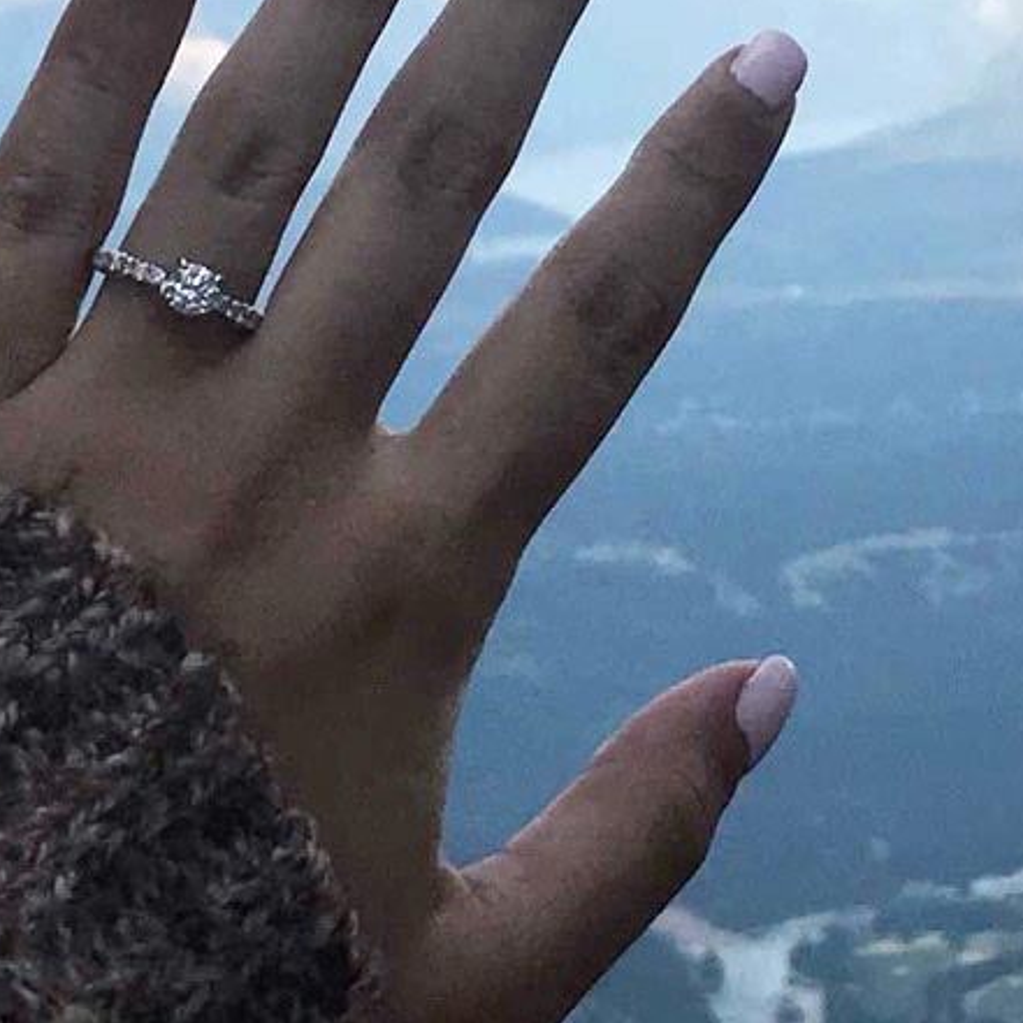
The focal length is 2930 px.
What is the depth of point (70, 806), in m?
0.30
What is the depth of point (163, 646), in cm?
31.2
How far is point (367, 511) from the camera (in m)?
0.33
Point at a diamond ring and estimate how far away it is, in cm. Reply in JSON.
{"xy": [182, 286], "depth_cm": 32.4}
